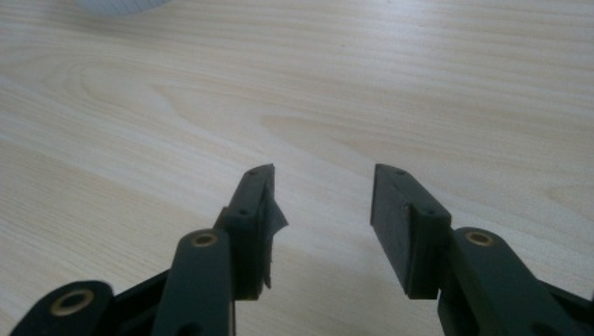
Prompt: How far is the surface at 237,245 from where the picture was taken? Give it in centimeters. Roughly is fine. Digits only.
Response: 7

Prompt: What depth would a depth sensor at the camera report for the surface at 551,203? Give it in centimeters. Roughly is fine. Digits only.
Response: 13

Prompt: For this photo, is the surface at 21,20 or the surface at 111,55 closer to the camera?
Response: surface at 111,55

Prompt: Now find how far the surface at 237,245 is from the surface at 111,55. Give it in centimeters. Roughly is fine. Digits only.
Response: 22

